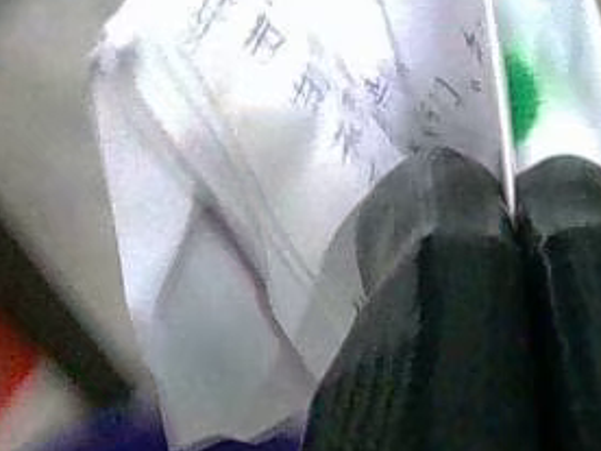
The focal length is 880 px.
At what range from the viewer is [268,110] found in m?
0.140

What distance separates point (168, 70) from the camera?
0.484 feet

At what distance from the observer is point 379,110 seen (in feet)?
0.420

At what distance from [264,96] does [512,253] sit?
0.244 feet

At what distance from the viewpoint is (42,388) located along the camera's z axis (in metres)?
0.759

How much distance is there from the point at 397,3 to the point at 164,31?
0.141ft

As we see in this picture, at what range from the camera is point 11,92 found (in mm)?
867

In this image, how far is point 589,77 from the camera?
0.390ft

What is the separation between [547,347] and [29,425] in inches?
28.89

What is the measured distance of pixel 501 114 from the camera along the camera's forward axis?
4.15 inches

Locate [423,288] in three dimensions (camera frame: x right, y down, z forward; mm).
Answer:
(9, 5, 67)

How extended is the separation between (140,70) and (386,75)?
0.046 m

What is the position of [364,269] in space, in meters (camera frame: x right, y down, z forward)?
(0.007, 0.005, 0.095)

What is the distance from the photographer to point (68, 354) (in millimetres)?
632

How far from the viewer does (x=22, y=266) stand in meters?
0.525

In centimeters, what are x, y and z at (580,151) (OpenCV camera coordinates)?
(3.7, -1.0, 11.5)

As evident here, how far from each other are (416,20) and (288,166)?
0.032m

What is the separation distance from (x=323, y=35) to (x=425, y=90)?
0.071ft
